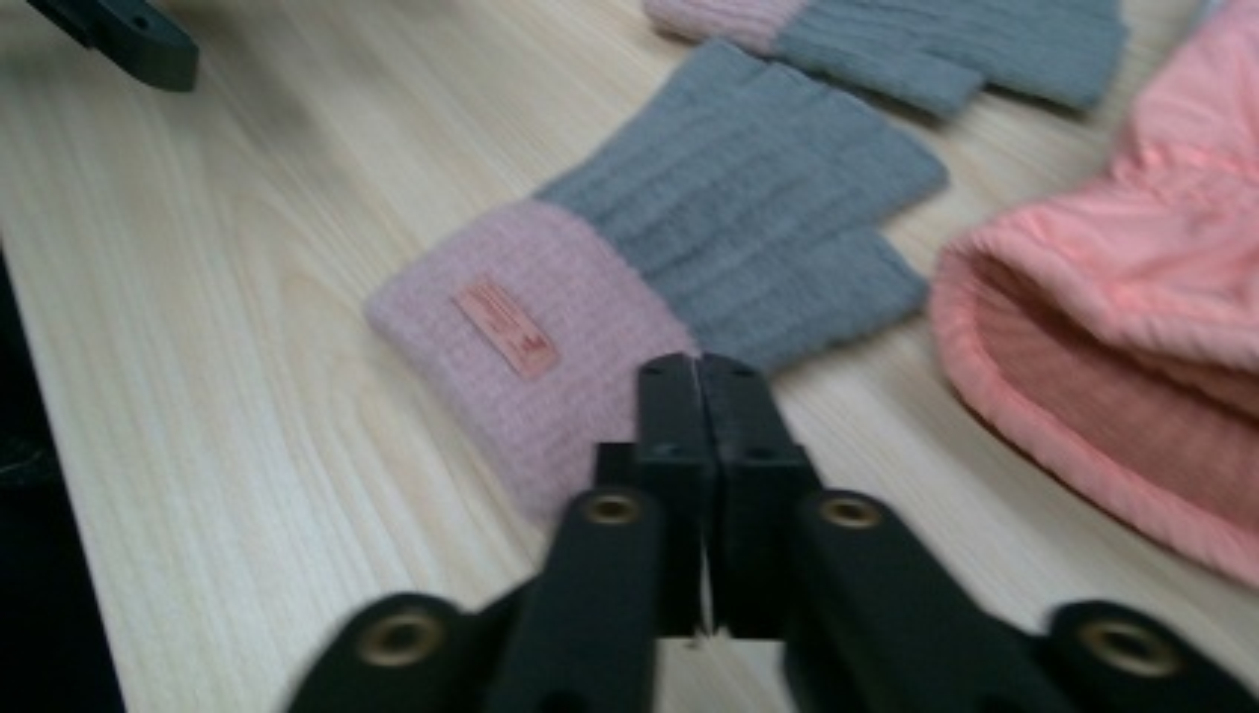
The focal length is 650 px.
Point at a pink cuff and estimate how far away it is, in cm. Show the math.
Position in the image: (521, 319)
Edge pixels: (454, 411), (629, 269)
Span in pixels = √((629 - 454)² + (411 - 269)²) = 225 px
Physical span ≈ 5.4 cm
Depth = focal length · physical span / span in pixels = 650 · 5.4 / 225 = 15.6 cm
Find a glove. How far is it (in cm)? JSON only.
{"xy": [696, 245], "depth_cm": 17.2}
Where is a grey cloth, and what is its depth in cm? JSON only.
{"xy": [740, 188], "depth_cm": 18.0}
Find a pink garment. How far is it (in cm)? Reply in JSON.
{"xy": [1094, 292], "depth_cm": 11.9}
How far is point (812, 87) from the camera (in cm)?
21.0
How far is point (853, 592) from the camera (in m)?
0.057
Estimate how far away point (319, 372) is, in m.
0.172
